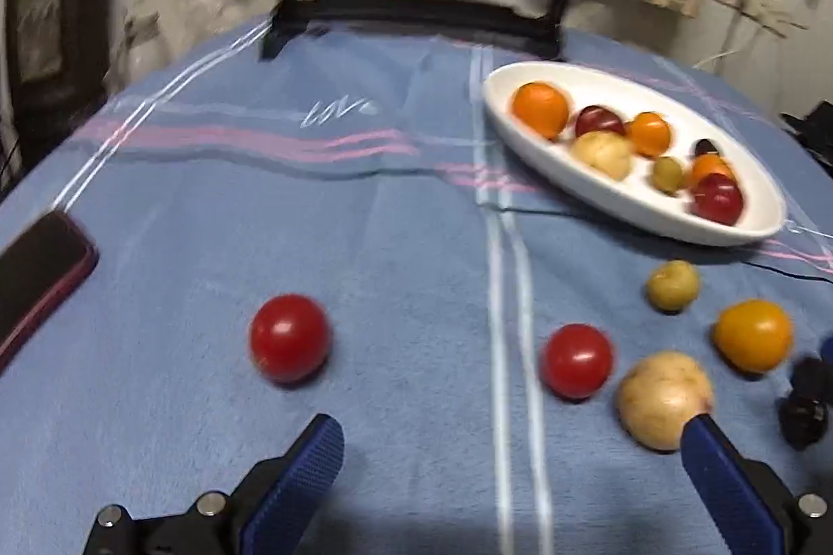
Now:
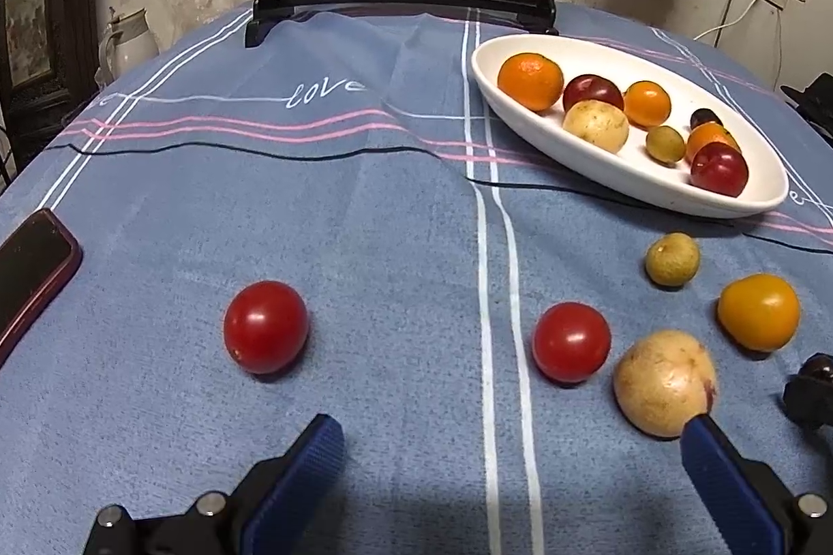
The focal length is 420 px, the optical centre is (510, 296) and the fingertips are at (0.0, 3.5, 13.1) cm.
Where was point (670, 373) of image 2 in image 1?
[670, 390]
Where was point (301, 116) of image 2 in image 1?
[318, 135]
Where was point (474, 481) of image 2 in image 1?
[487, 487]
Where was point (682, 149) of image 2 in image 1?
[683, 179]
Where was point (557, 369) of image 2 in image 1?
[564, 385]
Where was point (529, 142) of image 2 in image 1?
[538, 170]
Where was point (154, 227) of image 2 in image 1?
[172, 235]
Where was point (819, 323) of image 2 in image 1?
[810, 346]
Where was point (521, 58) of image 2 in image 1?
[532, 87]
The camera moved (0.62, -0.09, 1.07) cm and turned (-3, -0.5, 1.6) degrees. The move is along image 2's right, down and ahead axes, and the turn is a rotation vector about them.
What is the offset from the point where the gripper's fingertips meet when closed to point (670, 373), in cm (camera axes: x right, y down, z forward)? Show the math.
Match in image 1: (670, 390)
Lens distortion: too large to triangulate
Depth ≈ 13.4 cm
Right of the camera ≈ 5.5 cm
Down from the camera ≈ 2.6 cm
Offset = (right, down, depth) - fingertips = (5.5, 2.6, 13.4) - (0.0, 3.5, 13.1) = (5.5, -0.9, 0.3) cm
Would the fingertips close on that exact spot? no
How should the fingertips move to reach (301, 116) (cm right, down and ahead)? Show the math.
Match in image 1: (318, 135)
Lens distortion: too large to triangulate
Depth ≈ 23.1 cm
Right of the camera ≈ -13.6 cm
Down from the camera ≈ -11.8 cm
Offset = (right, down, depth) - fingertips = (-13.6, -11.8, 23.1) - (0.0, 3.5, 13.1) = (-13.6, -15.3, 10.0) cm
Would the fingertips close on that exact spot? no
